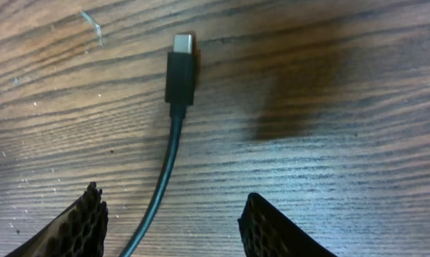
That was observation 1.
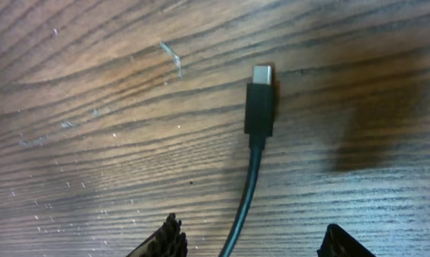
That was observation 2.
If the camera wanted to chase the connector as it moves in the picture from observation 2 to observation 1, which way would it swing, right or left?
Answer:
left
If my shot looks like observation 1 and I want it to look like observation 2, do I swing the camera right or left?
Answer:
left
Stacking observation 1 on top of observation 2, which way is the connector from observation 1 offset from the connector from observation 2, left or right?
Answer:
left
